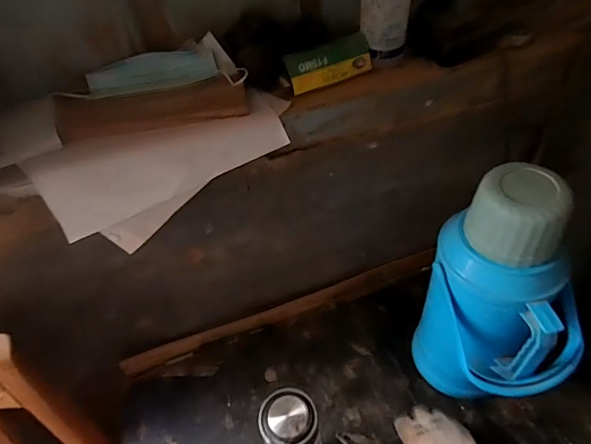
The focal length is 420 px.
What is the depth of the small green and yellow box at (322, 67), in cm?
55.7
